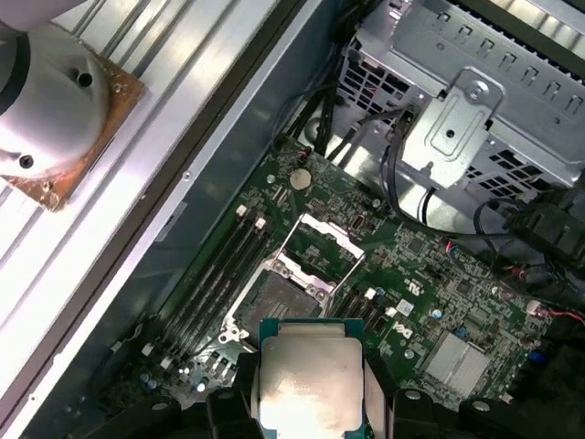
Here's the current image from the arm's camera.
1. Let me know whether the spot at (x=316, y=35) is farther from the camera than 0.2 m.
Yes.
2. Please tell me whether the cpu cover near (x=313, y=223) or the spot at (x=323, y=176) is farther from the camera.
The spot at (x=323, y=176).
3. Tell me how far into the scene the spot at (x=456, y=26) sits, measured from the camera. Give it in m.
0.265 m.
